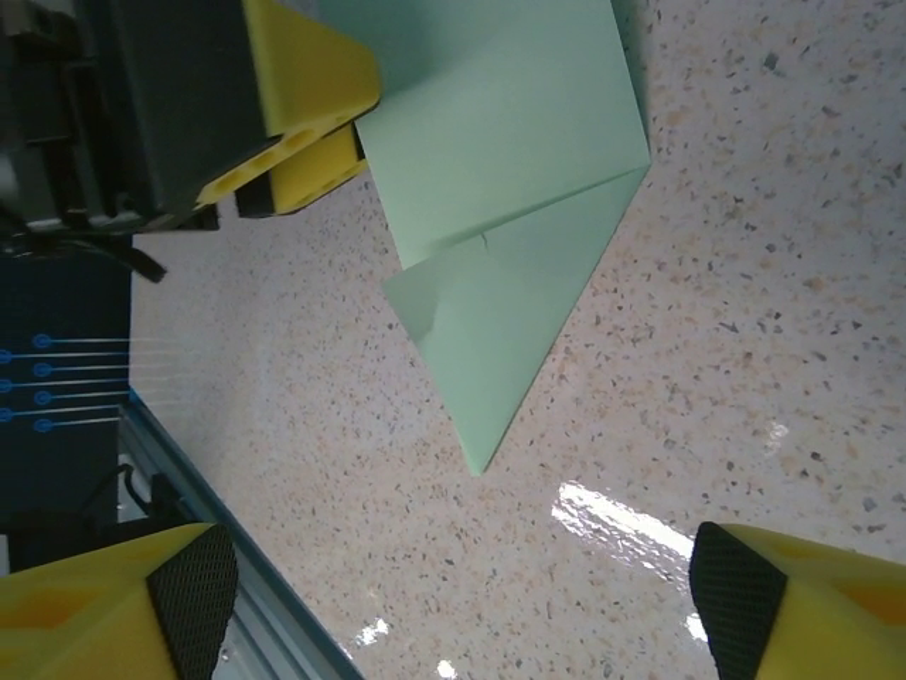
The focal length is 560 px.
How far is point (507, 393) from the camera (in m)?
0.21
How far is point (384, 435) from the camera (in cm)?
27.6
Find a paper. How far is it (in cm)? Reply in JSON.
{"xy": [517, 213], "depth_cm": 18.8}
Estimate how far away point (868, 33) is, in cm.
12.5
